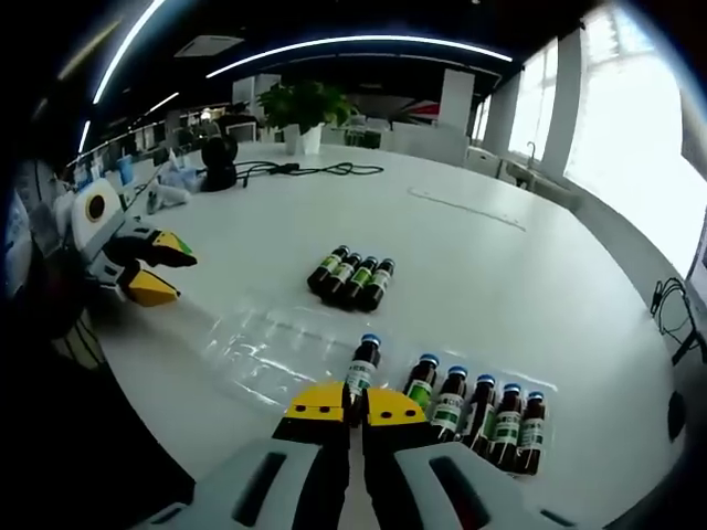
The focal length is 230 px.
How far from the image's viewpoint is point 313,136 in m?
0.799

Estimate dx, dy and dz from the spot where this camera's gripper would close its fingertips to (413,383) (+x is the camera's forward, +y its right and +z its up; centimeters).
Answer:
(1.2, 2.2, -1.9)

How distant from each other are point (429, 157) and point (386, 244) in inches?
47.57

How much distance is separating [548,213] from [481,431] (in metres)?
0.829

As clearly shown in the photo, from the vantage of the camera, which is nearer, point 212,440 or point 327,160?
point 212,440

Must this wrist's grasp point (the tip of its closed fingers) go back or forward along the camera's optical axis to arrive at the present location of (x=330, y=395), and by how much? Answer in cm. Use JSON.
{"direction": "back", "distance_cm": 4.1}

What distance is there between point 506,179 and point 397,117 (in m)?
3.964

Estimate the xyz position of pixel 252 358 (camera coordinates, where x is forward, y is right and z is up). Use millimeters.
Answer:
(160, -87, -68)

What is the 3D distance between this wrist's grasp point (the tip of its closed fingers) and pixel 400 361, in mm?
52

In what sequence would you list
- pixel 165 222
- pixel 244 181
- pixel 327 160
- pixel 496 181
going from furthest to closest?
pixel 496 181, pixel 327 160, pixel 244 181, pixel 165 222

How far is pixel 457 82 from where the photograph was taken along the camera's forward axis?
12.036 ft

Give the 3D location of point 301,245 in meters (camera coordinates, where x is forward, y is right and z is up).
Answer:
(0.294, -0.081, 0.034)

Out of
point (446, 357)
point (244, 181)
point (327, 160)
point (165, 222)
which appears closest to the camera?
point (446, 357)

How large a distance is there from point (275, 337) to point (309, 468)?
147 mm

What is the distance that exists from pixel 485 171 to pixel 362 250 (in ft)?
9.321

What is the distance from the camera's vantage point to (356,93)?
4.541m

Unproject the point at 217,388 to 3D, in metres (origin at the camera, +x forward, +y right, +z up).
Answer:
(0.130, -0.107, -0.085)

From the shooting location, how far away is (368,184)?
1.722ft

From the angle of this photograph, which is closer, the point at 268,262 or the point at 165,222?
the point at 268,262

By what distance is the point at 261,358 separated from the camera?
161 mm

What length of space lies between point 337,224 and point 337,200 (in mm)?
104

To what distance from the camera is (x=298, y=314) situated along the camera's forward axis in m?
0.203

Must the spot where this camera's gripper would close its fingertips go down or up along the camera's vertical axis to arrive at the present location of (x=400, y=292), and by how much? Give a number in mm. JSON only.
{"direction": "up", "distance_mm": 34}

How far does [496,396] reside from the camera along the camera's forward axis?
0.133 metres

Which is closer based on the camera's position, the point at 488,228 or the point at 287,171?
the point at 488,228

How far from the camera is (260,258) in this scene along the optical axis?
10.35 inches

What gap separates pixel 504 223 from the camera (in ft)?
1.445
